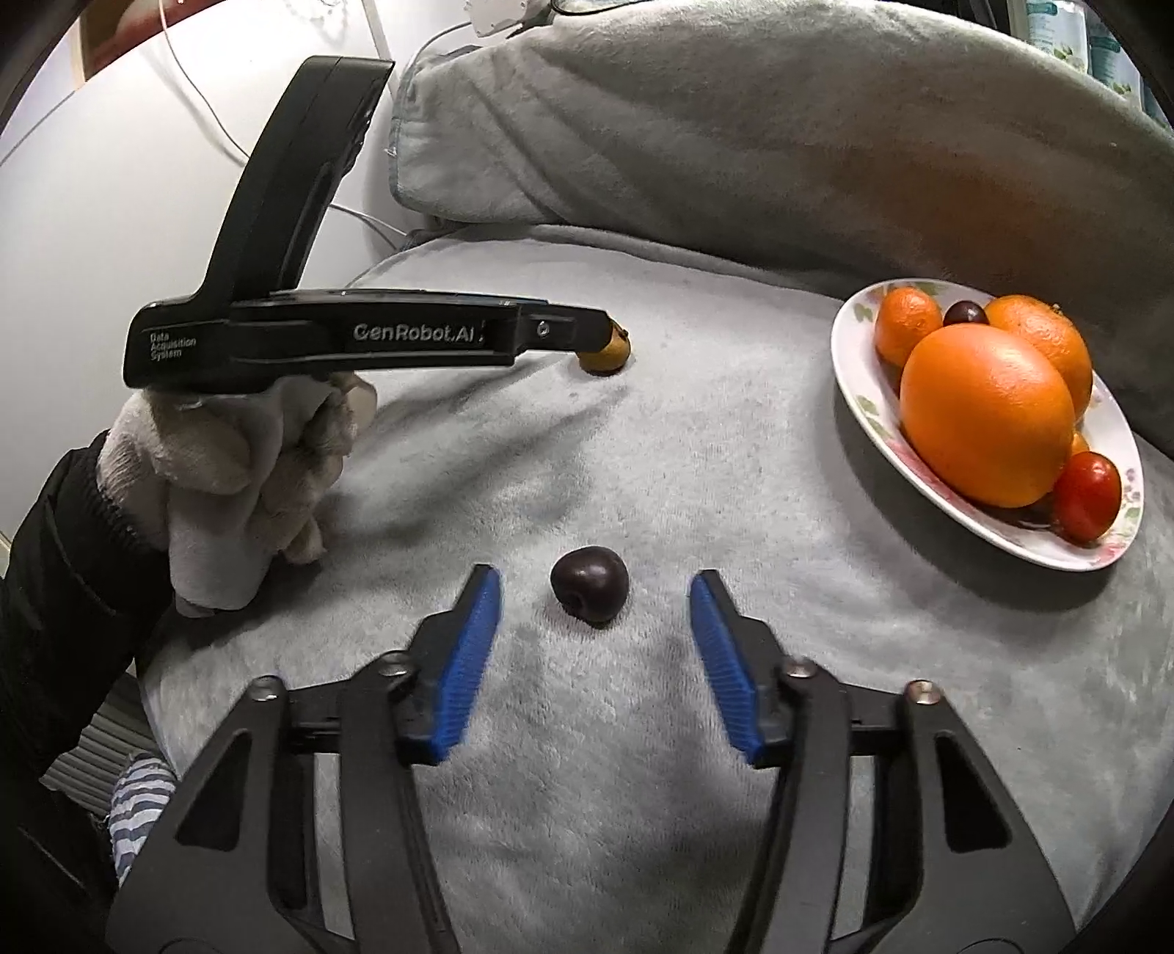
Question: For grasp planning: is the width of the dark cherry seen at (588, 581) more than 60 mm? (Y/N)
Answer: N

Question: If you use the flowered plate seen at (870, 395) as a reference, is the dark cherry on the left or the right in the photo?
Answer: left

Question: To get to the flowered plate seen at (870, 395), what vertical direction in the photo does the dark cherry need to move in?
Answer: up

